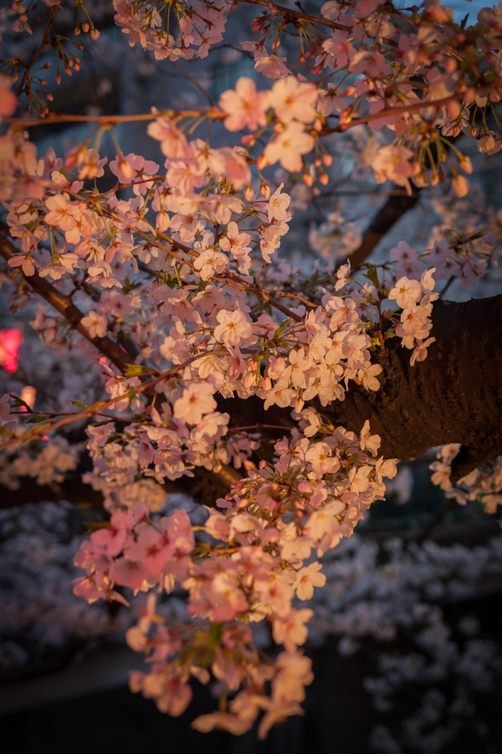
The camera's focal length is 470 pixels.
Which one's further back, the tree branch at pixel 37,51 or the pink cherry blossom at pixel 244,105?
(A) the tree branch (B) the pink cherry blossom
(A) the tree branch
